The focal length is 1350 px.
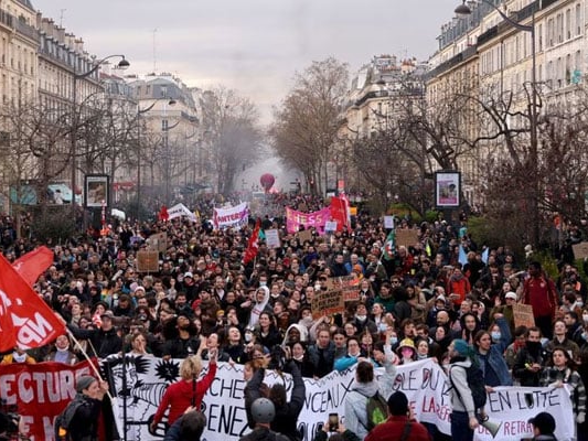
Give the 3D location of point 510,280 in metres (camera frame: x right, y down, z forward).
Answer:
(3.51, 0.98, 21.96)

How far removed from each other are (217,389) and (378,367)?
1.76 meters

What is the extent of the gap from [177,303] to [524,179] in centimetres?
1350

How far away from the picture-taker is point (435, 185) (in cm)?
4226

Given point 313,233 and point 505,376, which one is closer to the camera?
point 505,376

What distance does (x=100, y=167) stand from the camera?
73.9 meters

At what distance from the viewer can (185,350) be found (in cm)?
1458

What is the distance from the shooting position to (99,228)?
47023 mm

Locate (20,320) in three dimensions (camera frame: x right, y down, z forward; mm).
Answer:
(-2495, 911, 12325)

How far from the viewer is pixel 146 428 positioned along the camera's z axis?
1290 centimetres

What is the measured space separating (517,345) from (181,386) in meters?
4.79

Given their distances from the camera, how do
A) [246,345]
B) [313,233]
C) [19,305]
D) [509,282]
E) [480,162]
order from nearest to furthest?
[19,305] → [246,345] → [509,282] → [313,233] → [480,162]

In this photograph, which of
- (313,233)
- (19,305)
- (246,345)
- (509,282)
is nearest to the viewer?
(19,305)

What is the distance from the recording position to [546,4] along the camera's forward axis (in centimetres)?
7114

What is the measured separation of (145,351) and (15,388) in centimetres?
164

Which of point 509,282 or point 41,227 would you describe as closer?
point 509,282

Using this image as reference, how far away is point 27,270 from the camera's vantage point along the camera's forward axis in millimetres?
18371

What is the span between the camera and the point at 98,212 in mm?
49148

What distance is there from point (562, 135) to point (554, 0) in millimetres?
34237

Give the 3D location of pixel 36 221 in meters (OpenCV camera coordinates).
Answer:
(-8.54, 0.02, 44.90)

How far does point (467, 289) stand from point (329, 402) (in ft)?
32.1

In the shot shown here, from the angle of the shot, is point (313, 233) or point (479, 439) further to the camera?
point (313, 233)

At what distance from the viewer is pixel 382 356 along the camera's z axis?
42.8 ft
